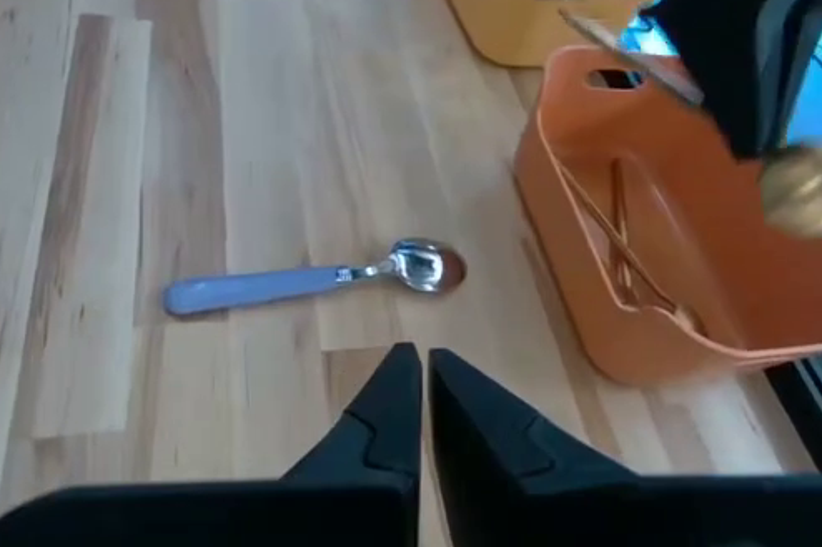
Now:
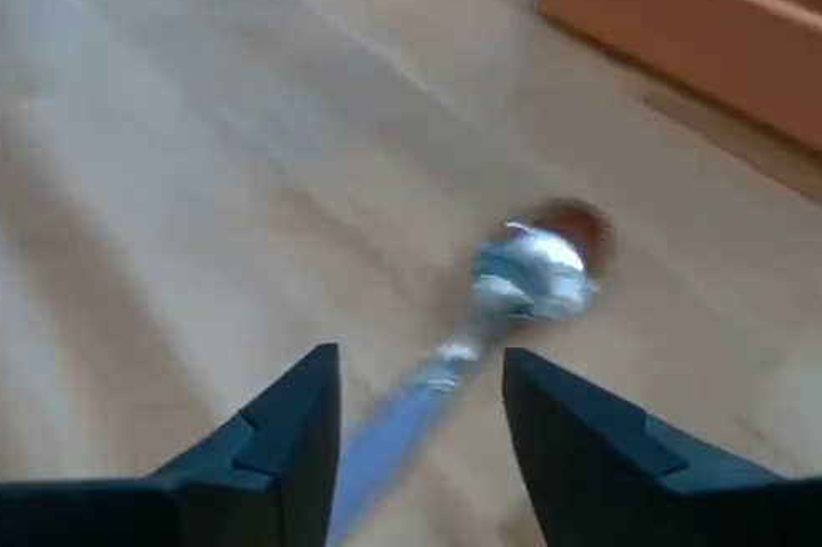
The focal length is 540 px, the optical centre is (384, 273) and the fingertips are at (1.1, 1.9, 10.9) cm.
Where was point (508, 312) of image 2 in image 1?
[396, 274]
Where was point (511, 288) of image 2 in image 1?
[403, 266]
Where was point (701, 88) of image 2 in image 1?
[547, 252]
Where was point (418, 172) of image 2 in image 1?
[402, 190]
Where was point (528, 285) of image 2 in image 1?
[411, 269]
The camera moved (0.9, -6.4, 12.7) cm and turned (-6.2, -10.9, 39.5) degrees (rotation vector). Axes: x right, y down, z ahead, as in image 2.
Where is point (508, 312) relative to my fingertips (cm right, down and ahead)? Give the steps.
Same point in image 1: (396, 274)
Lens distortion: small
With the camera's turn undone = (396, 274) rotated by (6.2, 10.9, -39.5) degrees = (471, 176)
Disparity in y = 176 - 312 = -136 px
Pixels from centre = 176 - 273 = -97 px
Depth = (focal length · move down - pixels from centre · move ahead) / disparity = (540 · (-6.4) - (-97) · 12.7) / (-136) = (-3456 - (-1231.9)) / (-136) = -2224.1 / (-136) = 16.4 cm
Right of the camera = (x - centre x) · depth / focal length = (508 - 384) · 16.4 / 540 = 3.8 cm
Down from the camera = (y - centre y) · depth / focal length = (312 - 273) · 16.4 / 540 = 1.2 cm
Offset = (right, down, depth) - fingertips = (3.8, 1.2, 16.4) - (1.1, 1.9, 10.9) = (2.7, -0.7, 5.5) cm
If I closed now, would that point be between the fingertips? no
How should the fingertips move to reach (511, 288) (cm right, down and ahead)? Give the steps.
Same point in image 1: (403, 266)
Lens distortion: small
With the camera's turn undone = (403, 266) rotated by (6.2, 10.9, -39.5) degrees = (471, 165)
Disparity in y = 165 - 288 = -123 px
Pixels from centre = 165 - 273 = -108 px
Depth = (focal length · move down - pixels from centre · move ahead) / disparity = (540 · (-6.4) - (-108) · 12.7) / (-123) = (-3456 - (-1371.6)) / (-123) = -2084.4 / (-123) = 16.9 cm
Right of the camera = (x - centre x) · depth / focal length = (511 - 384) · 16.9 / 540 = 4.0 cm
Down from the camera = (y - centre y) · depth / focal length = (288 - 273) · 16.9 / 540 = 0.5 cm
Offset = (right, down, depth) - fingertips = (4.0, 0.5, 16.9) - (1.1, 1.9, 10.9) = (2.9, -1.4, 6.0) cm
If I closed now, would that point be between the fingertips? no
